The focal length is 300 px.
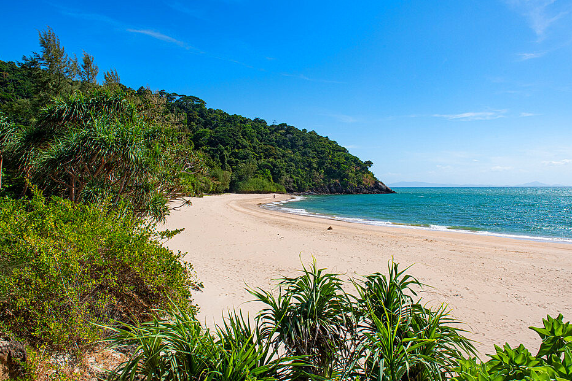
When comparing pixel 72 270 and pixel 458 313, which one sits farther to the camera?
pixel 458 313

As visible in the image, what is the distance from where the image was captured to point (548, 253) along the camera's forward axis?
11.6 m

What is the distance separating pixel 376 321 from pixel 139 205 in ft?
25.0

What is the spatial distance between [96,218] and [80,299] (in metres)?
1.21

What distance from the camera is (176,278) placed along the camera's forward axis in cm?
360

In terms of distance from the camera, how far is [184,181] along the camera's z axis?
9.29 meters

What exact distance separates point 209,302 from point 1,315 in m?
3.00

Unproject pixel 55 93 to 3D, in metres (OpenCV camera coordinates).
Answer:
(-12.17, -5.11, 16.04)

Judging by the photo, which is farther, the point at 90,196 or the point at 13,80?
the point at 13,80

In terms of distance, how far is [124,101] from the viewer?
8.45 meters

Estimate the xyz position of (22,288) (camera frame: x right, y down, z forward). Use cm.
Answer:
(-241, 90, 275)

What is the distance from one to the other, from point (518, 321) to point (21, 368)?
7.12 m

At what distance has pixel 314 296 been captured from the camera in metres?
2.26

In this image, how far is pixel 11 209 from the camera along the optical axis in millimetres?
4293

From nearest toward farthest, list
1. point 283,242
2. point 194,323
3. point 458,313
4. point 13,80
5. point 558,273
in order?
point 194,323 → point 458,313 → point 558,273 → point 283,242 → point 13,80

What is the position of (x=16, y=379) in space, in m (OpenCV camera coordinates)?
(-2.12, 1.49, 2.36)

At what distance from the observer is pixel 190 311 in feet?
7.61

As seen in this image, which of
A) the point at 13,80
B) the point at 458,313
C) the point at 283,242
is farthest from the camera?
the point at 13,80

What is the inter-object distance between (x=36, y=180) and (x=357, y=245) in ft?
35.3

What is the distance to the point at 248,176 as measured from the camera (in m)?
76.4

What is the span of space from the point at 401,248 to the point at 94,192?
10679 mm

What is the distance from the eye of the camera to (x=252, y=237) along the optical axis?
13.6m

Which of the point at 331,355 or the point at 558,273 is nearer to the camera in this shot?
the point at 331,355
